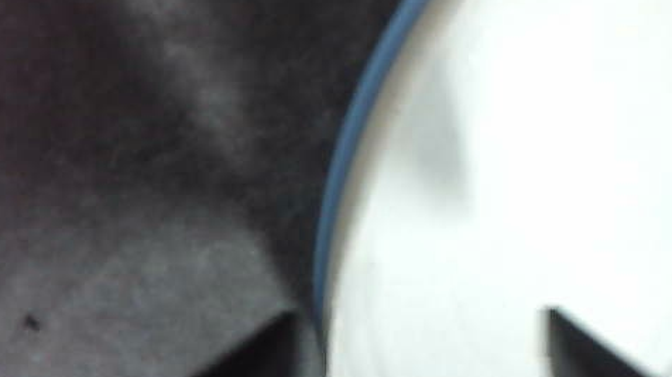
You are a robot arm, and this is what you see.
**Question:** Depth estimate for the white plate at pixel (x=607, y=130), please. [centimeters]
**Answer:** 16.6

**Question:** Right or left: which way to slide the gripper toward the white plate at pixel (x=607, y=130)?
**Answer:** right

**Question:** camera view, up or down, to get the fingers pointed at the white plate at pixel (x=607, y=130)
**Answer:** up

